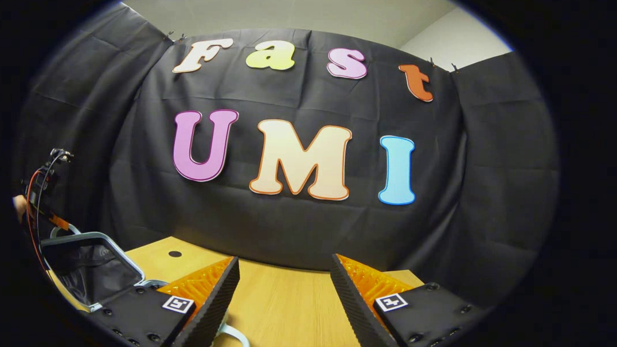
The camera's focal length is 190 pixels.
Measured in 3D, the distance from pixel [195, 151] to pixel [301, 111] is 45.3 centimetres.
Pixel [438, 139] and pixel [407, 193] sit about 35.5 centimetres from each other.
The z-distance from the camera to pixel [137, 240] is 56.8 centimetres.
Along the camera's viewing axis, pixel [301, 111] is 67.7 centimetres out.
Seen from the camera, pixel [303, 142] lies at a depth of 66.4 centimetres.
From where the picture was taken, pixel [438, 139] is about 70.4 centimetres away.
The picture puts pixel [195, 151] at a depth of 60.6 centimetres.
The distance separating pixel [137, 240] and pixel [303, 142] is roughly 100.6 centimetres.
